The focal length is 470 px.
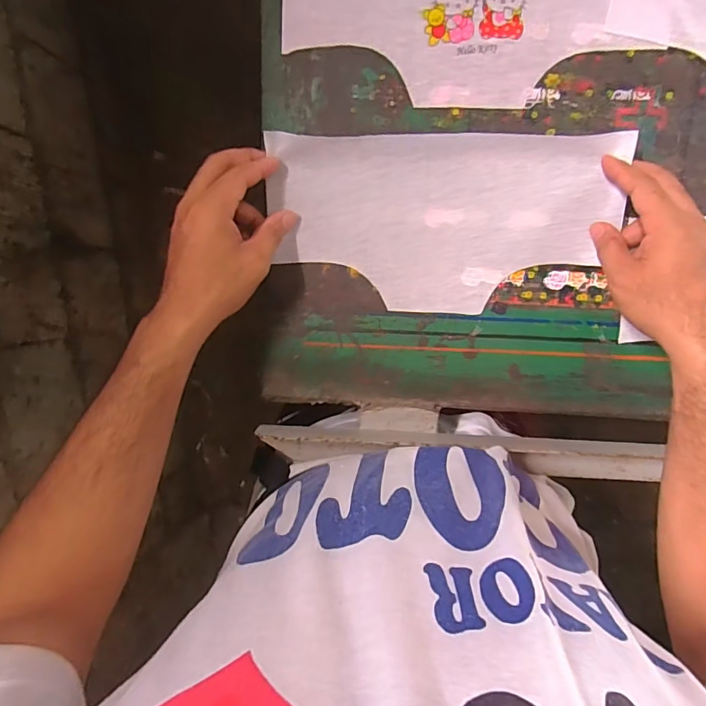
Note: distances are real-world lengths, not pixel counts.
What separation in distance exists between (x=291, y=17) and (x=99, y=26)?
1.244 metres

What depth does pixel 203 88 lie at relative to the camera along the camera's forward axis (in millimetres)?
1548

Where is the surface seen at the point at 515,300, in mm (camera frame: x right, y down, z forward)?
(152, -48, 426)

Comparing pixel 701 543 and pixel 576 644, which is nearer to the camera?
pixel 576 644

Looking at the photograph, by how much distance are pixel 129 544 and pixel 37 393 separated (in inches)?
30.40

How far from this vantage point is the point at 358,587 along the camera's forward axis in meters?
0.255

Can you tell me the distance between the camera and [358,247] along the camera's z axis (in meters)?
0.433

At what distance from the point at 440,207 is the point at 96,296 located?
103.5cm

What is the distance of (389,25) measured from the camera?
1.338 feet

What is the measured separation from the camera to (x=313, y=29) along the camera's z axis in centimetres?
41.6

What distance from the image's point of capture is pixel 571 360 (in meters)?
0.420

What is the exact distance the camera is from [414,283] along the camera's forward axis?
0.433m

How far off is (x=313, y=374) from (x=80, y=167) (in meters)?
1.048

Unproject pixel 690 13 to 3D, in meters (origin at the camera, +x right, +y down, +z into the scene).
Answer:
(0.281, -0.281, 0.383)

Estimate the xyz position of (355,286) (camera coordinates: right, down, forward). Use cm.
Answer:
(0.4, -6.1, 44.0)

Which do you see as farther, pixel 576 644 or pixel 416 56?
pixel 416 56

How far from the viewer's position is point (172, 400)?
0.389 meters

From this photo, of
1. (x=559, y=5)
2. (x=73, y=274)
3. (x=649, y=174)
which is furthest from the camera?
(x=73, y=274)

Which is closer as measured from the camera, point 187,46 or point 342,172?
point 342,172

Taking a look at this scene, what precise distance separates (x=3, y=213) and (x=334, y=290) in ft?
2.730

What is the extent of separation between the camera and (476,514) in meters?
0.315

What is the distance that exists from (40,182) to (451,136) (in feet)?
3.302

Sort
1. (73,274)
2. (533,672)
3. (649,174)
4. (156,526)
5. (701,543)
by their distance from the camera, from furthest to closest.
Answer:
(156,526), (73,274), (649,174), (701,543), (533,672)
